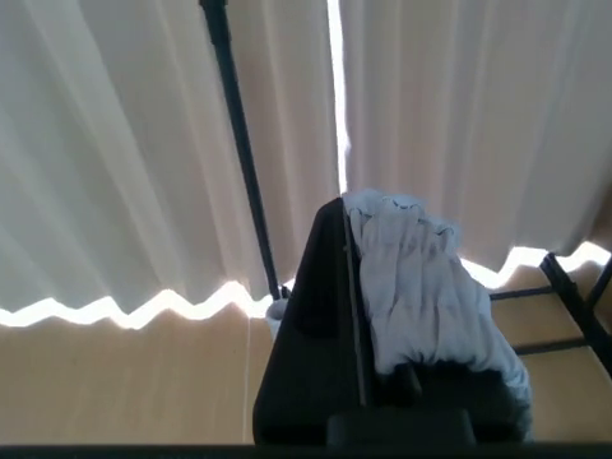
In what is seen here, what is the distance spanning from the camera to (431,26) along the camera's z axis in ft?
2.275

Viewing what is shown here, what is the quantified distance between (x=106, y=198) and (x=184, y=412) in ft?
1.688

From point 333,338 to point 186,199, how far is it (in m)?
0.896

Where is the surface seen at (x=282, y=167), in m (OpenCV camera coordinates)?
(-0.051, -0.135, 0.923)

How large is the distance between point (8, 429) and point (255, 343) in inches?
23.49

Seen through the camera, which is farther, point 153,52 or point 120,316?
point 120,316

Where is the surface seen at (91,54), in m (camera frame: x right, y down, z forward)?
(-0.339, -0.278, 0.677)

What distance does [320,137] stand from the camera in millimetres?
830

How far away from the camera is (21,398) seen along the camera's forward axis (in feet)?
3.462

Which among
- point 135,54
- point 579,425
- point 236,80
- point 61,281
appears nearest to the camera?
point 236,80

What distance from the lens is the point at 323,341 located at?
0.070m

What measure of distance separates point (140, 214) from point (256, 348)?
1.407ft

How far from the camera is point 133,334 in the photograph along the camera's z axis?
1145mm

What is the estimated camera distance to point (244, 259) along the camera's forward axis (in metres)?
1.052

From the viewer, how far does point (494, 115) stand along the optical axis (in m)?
0.823

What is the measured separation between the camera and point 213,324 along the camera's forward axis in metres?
1.136

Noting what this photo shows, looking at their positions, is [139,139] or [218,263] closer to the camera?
[139,139]

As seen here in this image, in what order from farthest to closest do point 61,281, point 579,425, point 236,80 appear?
1. point 61,281
2. point 579,425
3. point 236,80

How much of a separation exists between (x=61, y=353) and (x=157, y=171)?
63.2 cm

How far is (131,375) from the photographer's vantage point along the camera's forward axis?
41.68 inches

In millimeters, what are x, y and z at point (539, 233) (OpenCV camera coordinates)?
(619, 12, 1077)

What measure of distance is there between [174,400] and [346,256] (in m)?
1.046

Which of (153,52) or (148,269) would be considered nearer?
(153,52)
